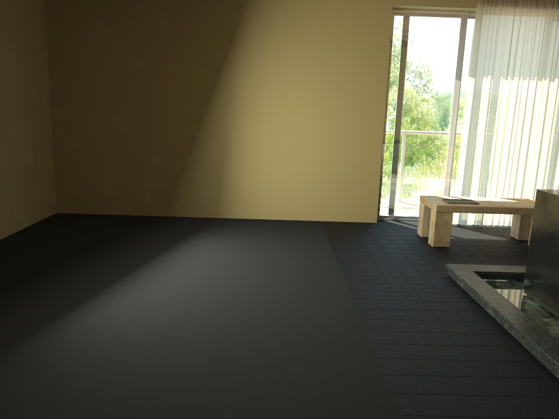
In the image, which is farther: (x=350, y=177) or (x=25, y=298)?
(x=350, y=177)

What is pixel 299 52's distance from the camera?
5085 millimetres

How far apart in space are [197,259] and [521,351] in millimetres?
2383

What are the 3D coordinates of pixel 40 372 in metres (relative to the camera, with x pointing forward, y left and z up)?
(2.20, 1.09, -0.78)

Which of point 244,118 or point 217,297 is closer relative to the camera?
point 217,297

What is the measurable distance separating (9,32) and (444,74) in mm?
4338

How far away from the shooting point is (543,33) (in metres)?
5.04

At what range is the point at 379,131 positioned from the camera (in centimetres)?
525

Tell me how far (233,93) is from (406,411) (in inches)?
153

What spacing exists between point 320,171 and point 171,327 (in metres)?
3.01

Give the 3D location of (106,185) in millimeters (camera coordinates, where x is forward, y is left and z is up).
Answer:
(5326, 1907, 180)

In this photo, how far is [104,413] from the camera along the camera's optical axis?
6.31 feet

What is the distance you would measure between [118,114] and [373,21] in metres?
2.87

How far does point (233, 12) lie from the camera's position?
5.00 meters

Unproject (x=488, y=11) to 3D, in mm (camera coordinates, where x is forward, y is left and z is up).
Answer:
(5001, -2163, 1968)

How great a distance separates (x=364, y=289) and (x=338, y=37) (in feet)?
9.47

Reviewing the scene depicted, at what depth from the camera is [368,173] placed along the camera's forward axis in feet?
17.5

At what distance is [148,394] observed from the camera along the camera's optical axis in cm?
207

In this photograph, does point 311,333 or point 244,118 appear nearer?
point 311,333

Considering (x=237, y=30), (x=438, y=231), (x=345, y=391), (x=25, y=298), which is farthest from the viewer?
(x=237, y=30)

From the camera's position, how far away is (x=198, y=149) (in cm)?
526

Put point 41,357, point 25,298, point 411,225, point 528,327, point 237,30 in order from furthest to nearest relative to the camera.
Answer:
point 411,225, point 237,30, point 25,298, point 528,327, point 41,357

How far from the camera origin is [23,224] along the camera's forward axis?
466 cm
